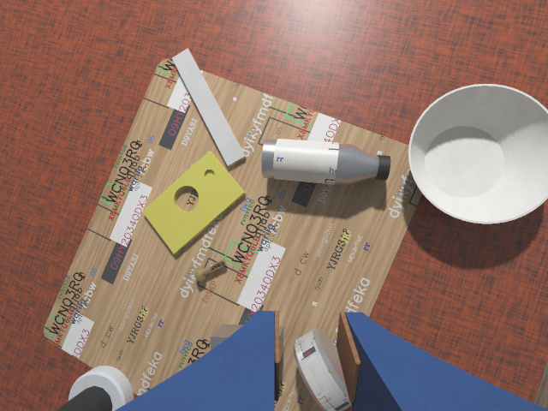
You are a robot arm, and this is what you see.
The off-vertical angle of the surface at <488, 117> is 39°.
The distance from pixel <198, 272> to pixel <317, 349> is 7.1 inches.
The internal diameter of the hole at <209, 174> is 0.6 inches.
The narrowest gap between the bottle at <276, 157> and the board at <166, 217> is 1.5 inches.
